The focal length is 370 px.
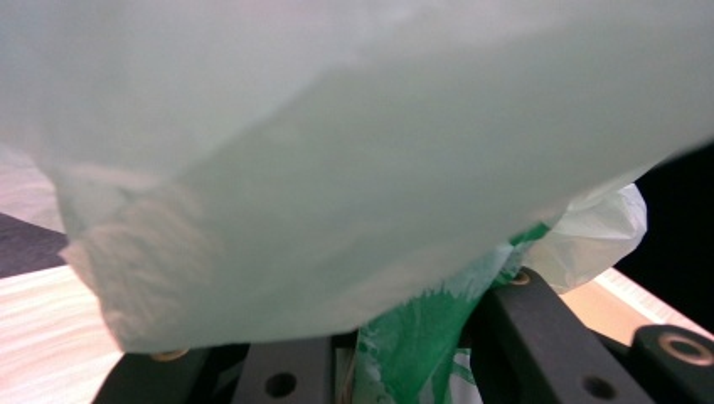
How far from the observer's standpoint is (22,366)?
27.9cm

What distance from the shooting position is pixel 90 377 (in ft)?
0.917

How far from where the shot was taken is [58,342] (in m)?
0.297

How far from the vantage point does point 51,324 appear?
1.015 feet

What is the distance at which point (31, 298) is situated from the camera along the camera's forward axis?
0.325m

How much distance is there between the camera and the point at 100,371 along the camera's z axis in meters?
0.285
